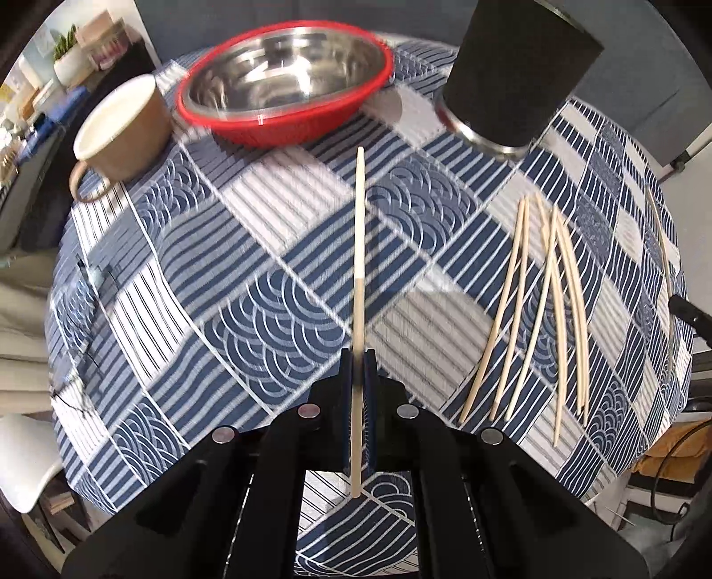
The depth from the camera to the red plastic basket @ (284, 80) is 8.6 in.
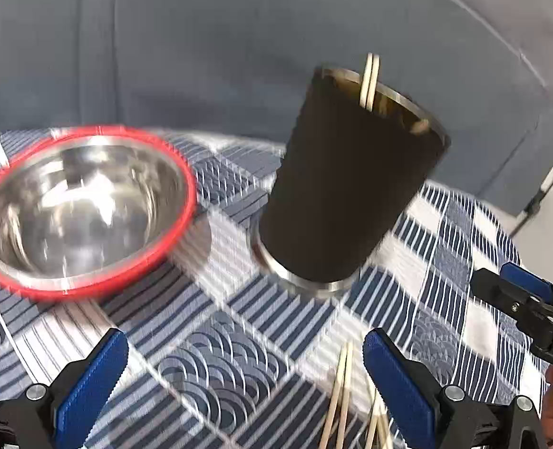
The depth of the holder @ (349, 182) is 7.0 in.
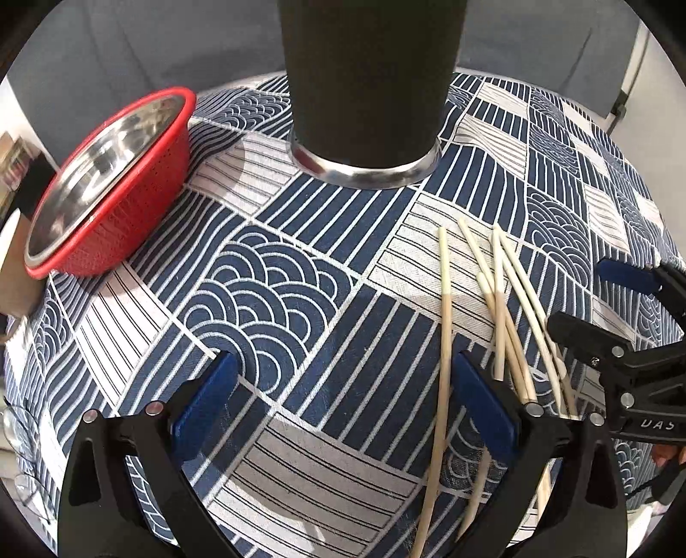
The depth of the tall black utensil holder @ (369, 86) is 4.1 in.
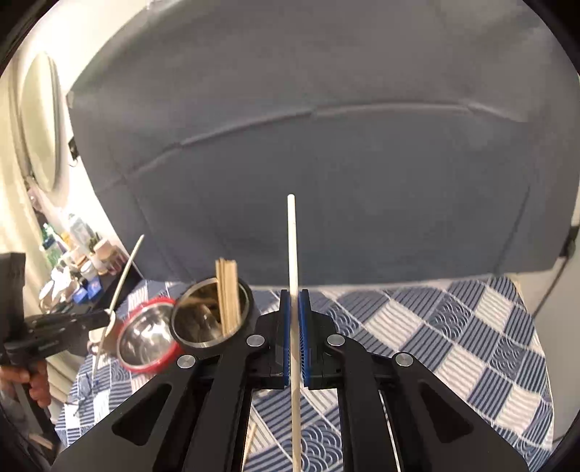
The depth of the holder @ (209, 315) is 11.0 in.
